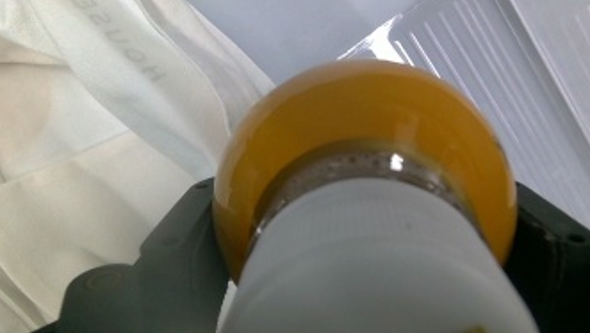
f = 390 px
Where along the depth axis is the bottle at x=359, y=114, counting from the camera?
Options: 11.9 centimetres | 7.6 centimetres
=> 7.6 centimetres
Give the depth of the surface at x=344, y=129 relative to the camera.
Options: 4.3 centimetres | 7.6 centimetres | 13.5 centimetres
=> 7.6 centimetres
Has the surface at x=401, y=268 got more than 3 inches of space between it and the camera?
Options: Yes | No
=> No
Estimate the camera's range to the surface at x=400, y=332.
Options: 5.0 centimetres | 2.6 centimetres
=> 5.0 centimetres
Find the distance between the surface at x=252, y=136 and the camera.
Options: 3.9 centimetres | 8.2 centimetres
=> 8.2 centimetres
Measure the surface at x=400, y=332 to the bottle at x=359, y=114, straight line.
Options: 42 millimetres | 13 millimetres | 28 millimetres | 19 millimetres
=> 42 millimetres
